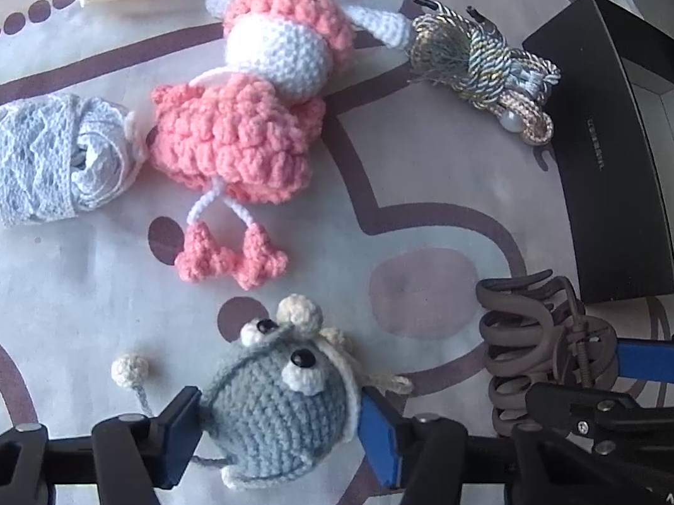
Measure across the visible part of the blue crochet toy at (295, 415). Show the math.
True size ≈ 4.2 cm
Endpoints: (229, 361), (334, 447)
Size in the image = √((334 − 229)² + (447 − 361)²) = 136 px
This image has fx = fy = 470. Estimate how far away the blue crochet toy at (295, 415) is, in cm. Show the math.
Distance from the camera = focal length × true size ÷ size in the image = 470 × 4.2 ÷ 136 = 14.5 cm
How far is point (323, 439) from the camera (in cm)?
13.6
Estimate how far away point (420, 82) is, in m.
0.224
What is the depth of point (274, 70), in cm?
16.5
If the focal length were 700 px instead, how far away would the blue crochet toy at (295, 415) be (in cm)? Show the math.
Distance from the camera = focal length × true size ÷ size in the image = 700 × 4.2 ÷ 136 = 21.6 cm
